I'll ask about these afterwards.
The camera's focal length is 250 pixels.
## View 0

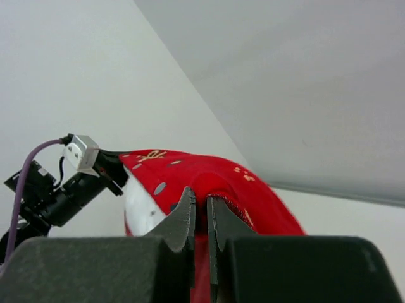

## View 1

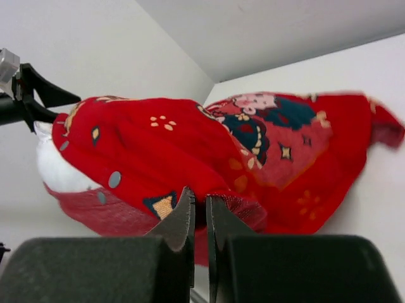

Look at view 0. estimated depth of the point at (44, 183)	414 mm
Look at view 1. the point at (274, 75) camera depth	777 mm
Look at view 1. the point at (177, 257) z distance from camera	45 mm
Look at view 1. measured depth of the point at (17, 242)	749 mm
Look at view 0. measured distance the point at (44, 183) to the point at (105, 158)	105 mm
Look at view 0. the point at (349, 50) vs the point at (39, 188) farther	the point at (349, 50)
